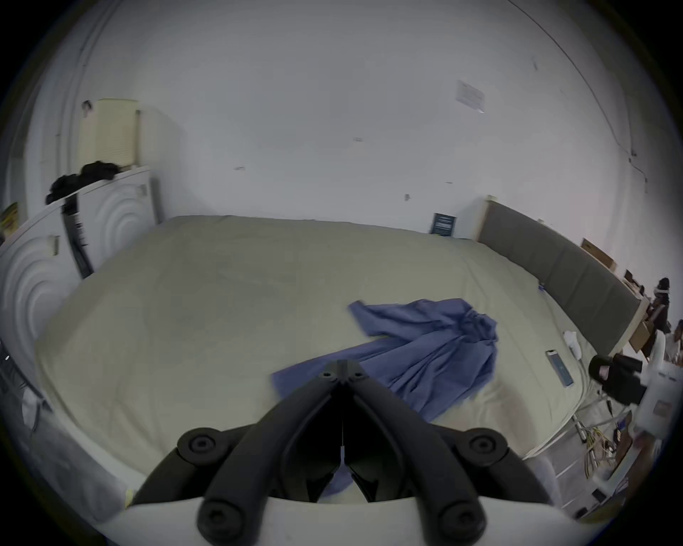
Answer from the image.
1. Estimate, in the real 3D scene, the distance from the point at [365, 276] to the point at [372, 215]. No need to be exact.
0.69 meters
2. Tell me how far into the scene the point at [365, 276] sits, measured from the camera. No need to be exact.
Roughly 0.62 meters from the viewpoint.
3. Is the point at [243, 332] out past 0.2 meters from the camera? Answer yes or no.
yes
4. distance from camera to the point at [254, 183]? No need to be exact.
Roughly 1.03 meters from the viewpoint.
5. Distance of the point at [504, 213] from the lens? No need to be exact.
Looks like 0.97 meters.
